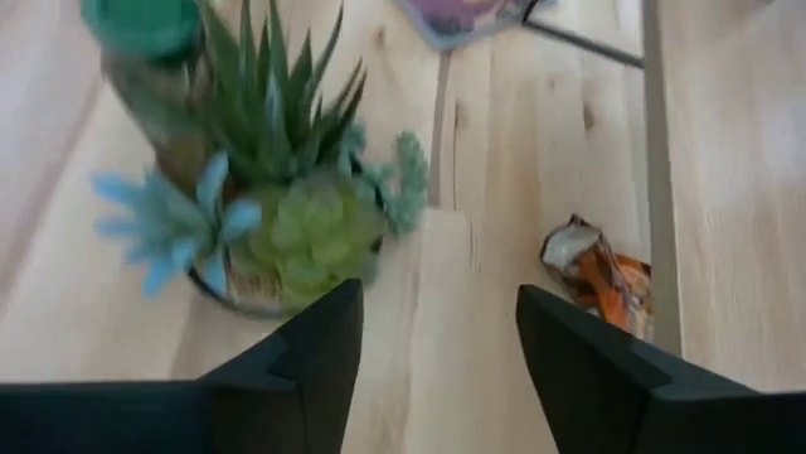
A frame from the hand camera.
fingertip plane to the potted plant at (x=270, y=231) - 0.07 meters
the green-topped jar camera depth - 0.16 meters
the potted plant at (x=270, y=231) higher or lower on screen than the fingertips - Higher
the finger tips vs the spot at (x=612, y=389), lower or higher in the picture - Higher
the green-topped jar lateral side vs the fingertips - Left
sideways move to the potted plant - Left by 0.07 meters
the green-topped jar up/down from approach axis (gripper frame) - Up by 0.07 meters
